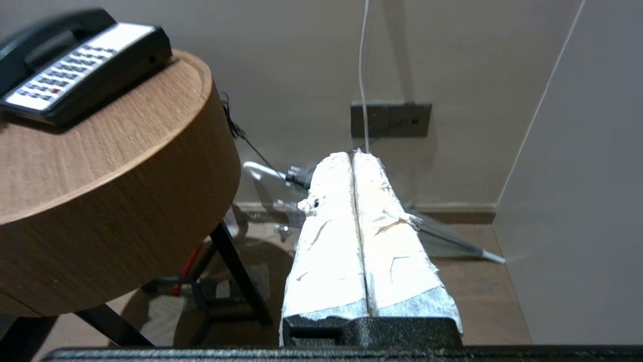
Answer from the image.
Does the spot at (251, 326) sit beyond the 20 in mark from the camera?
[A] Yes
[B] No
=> A
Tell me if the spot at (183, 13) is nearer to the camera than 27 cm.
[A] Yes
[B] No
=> B
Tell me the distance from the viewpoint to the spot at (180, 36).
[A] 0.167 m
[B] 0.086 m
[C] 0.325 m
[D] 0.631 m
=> D
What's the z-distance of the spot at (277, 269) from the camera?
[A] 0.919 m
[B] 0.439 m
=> A
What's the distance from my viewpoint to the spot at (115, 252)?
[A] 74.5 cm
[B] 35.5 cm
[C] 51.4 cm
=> B
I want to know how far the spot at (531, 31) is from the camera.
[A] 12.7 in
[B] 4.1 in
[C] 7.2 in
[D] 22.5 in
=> D
